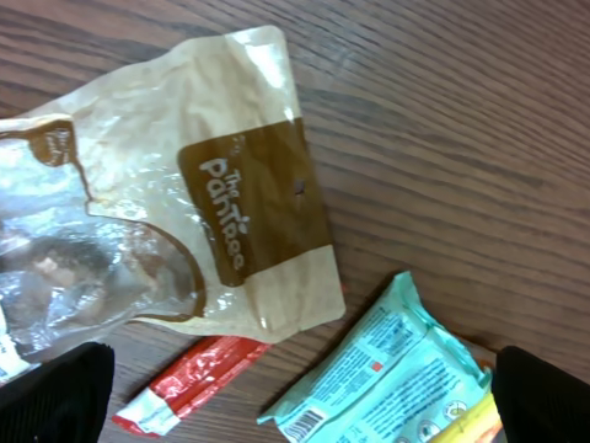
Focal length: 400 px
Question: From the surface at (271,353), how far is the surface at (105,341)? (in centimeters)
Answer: 9.6 centimeters

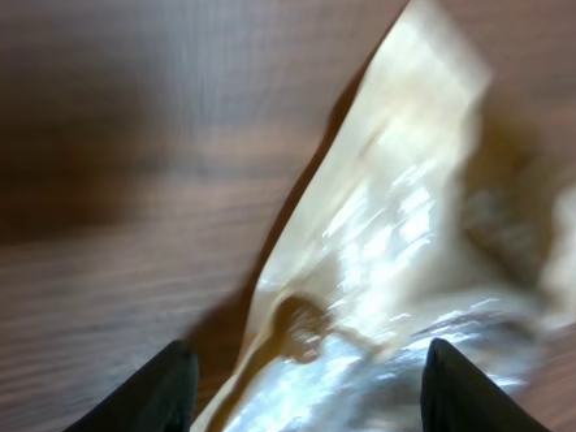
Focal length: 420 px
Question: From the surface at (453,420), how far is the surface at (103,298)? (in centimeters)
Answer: 9.5 centimeters

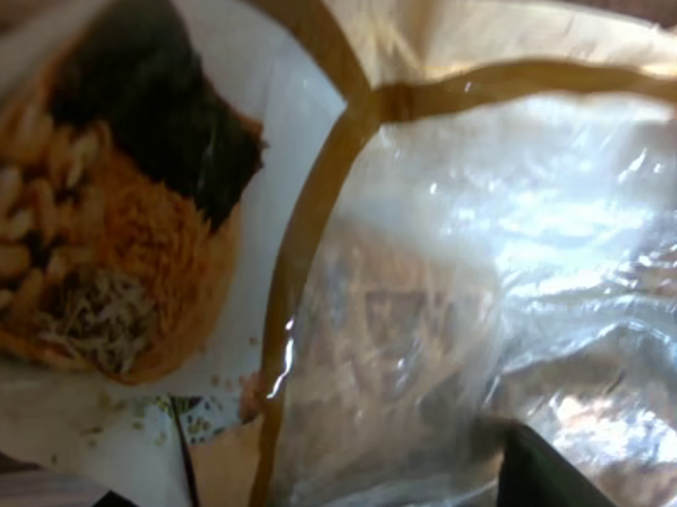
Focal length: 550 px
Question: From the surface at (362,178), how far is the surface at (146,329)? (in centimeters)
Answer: 4.4 centimeters

